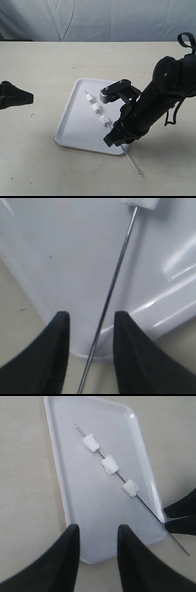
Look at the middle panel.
> Starting from the current fingertip position, how should the arm move in the gripper frame to reach the bare skewer at pixel (116, 269) (mm)?
15 mm to the right, 18 mm up and 34 mm forward
